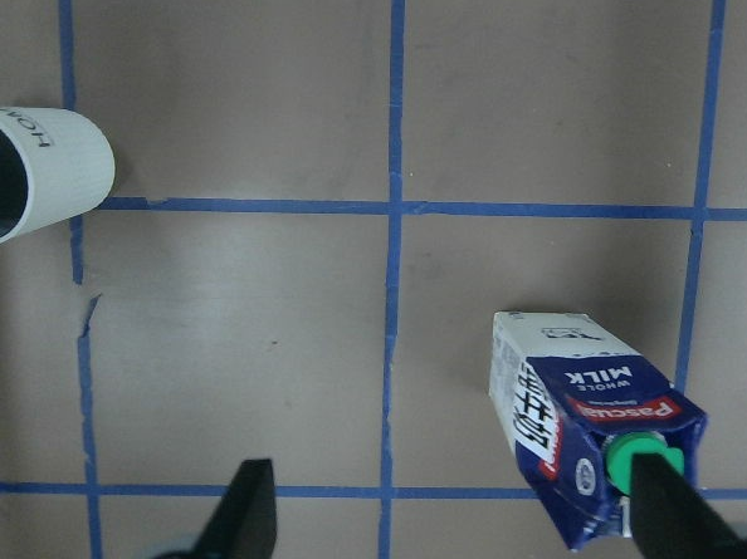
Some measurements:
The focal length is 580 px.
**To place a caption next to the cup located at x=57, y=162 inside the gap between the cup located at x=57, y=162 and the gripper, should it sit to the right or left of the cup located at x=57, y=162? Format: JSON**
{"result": "right"}

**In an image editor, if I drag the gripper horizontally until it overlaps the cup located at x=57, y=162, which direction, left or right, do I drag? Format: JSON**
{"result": "left"}

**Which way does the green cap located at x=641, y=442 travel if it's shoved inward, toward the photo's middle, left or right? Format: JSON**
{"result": "left"}

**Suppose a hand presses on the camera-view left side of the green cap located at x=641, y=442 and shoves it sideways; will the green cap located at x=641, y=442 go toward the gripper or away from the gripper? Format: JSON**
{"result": "away from the gripper"}

